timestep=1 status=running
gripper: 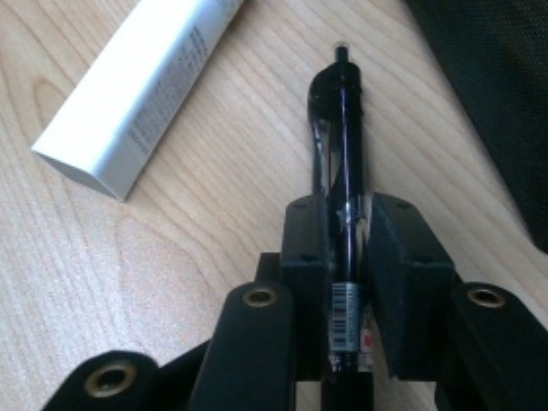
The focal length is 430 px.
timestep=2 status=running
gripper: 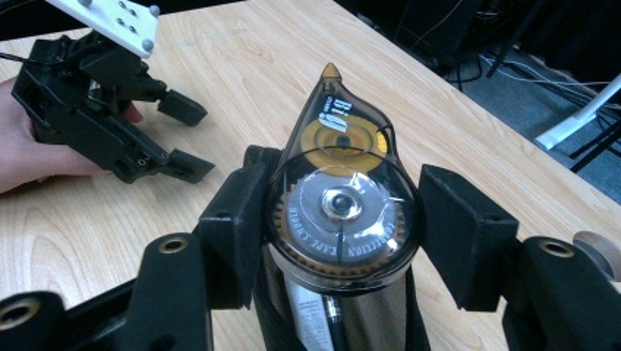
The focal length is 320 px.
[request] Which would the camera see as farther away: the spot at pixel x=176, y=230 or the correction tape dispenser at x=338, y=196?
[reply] The spot at pixel x=176, y=230.
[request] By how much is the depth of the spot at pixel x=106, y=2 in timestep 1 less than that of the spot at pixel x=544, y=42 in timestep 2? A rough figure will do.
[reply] 1585 millimetres.
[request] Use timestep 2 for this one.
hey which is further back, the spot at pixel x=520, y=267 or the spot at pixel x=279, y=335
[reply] The spot at pixel x=279, y=335.
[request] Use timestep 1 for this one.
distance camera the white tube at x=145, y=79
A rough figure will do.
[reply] About 116 millimetres.
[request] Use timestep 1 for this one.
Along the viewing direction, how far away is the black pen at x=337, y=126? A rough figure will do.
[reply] About 102 millimetres.
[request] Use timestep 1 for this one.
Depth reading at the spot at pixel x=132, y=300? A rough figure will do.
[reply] About 112 millimetres.
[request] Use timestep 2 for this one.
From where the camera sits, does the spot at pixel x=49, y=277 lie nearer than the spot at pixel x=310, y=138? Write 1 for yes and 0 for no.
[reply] 0
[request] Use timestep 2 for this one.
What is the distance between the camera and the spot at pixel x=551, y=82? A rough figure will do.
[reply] About 1619 millimetres.
